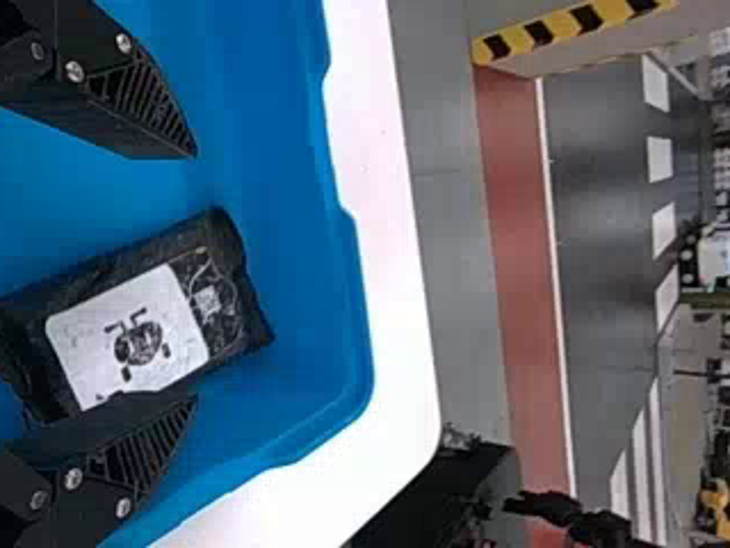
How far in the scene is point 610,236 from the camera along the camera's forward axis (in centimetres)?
439.8

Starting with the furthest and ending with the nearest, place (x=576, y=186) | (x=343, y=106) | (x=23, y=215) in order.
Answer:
1. (x=576, y=186)
2. (x=343, y=106)
3. (x=23, y=215)

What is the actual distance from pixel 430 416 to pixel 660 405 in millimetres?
6572

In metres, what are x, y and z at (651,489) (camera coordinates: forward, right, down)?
(5.323, 3.109, 2.343)

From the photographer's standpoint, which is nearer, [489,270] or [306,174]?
[306,174]

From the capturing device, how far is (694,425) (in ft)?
25.765

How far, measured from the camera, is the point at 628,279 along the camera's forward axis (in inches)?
192.33

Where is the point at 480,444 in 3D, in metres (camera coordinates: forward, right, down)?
(1.765, 0.412, 0.607)

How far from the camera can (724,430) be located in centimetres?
888.0

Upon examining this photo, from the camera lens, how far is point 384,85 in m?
0.450

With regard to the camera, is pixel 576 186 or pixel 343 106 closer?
pixel 343 106

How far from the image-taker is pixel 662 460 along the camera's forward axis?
5.821m

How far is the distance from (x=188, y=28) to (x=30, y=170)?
0.126 metres

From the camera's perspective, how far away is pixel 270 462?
251 millimetres

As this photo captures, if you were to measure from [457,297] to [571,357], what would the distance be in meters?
1.774

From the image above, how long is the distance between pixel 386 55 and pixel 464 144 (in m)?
1.816

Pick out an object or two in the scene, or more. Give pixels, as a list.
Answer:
- white-labelled packet (140,327)

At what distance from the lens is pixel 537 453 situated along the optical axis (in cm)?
296.8
